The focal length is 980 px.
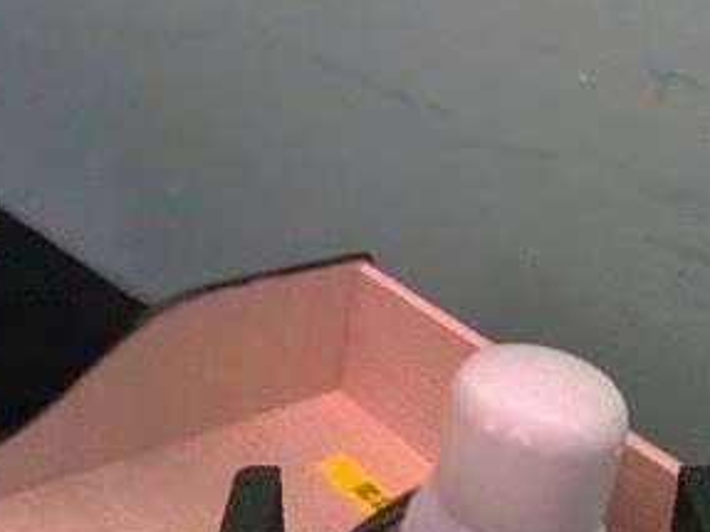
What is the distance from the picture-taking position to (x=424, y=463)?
1.144 feet

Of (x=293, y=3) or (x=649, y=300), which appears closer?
(x=649, y=300)

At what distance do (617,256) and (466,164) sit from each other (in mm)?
78

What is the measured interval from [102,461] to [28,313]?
27.6 centimetres

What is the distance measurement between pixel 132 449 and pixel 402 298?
0.336ft

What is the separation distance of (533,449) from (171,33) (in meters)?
0.41

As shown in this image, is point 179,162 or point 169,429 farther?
point 179,162

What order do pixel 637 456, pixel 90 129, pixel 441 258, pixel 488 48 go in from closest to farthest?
pixel 637 456 → pixel 488 48 → pixel 441 258 → pixel 90 129

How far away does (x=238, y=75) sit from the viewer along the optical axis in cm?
49.9

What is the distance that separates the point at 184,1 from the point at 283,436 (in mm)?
266

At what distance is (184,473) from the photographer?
1.075 ft

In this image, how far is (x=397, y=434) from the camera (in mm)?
361

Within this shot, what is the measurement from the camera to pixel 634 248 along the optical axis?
363 millimetres

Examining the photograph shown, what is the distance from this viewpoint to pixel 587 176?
1.210ft

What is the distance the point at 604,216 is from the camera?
0.37m

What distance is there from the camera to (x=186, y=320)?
323 mm

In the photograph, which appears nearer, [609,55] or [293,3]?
[609,55]

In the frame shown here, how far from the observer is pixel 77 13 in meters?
0.59

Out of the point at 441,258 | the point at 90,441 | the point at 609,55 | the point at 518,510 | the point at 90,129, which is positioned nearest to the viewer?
the point at 518,510

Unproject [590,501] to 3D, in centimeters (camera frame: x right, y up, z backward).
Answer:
(4.4, -4.4, -18.3)

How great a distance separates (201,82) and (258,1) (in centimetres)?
6.6

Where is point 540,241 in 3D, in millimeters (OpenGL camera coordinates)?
(76, 10, -393)

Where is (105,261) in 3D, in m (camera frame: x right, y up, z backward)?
(-0.157, 0.004, -0.632)
